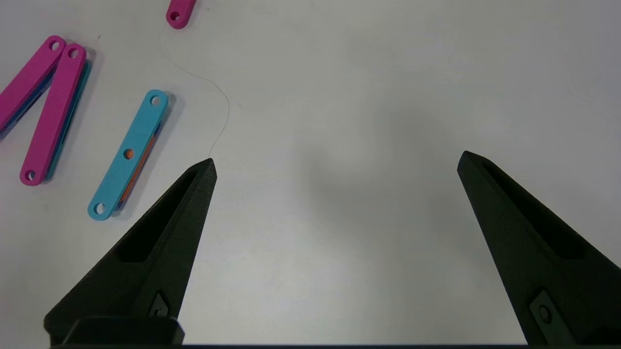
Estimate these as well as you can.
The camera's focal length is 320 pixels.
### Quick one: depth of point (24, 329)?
0.259 m

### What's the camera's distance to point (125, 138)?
0.263 m

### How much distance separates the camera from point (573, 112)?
0.255 m

